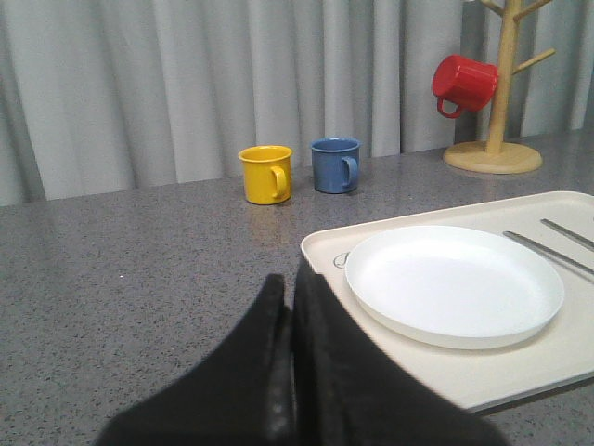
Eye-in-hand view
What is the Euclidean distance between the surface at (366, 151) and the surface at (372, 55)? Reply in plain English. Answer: Just about 6.6 inches.
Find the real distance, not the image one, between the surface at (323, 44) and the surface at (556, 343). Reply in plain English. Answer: Around 22.3 inches, point to point.
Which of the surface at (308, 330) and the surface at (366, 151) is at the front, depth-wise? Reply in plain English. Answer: The surface at (308, 330) is nearer the lens.
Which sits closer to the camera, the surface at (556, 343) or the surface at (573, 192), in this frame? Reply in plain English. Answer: Looks like the surface at (556, 343).
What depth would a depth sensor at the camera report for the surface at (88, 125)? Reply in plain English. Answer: About 27.0 inches from the camera.
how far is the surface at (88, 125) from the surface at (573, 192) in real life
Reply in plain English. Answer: About 26.8 inches, straight-line.
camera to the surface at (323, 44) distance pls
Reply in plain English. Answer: Roughly 29.6 inches.
